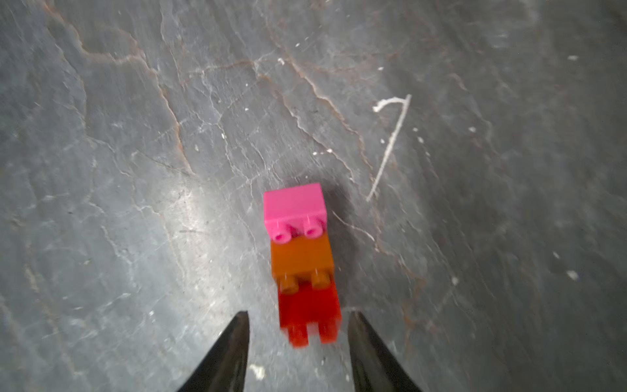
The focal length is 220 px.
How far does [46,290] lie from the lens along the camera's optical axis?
0.144m

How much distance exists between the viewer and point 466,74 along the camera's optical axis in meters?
0.143

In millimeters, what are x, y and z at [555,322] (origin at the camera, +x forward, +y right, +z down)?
(145, 167, 77)

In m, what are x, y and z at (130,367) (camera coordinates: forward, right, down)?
(0.145, -0.113, 0.105)

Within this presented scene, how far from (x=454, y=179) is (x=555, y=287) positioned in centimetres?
9.4

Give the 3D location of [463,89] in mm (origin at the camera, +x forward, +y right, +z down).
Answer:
(143, 106, -65)

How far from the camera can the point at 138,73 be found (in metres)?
0.143

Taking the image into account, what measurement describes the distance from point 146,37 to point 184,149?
0.072m

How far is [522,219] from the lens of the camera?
144mm

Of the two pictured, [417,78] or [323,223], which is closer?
[323,223]

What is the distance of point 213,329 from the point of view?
0.144m

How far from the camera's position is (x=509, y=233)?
144mm

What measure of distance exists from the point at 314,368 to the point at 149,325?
0.112m

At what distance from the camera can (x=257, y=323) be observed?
0.144 m

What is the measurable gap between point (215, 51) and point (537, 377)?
291 mm

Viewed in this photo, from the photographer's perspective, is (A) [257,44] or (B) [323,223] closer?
(B) [323,223]

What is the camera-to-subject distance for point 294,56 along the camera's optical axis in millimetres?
143

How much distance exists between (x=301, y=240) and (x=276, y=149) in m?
0.060

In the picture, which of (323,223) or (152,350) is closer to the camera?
(323,223)

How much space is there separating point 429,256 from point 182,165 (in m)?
0.171

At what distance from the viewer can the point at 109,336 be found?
144 millimetres
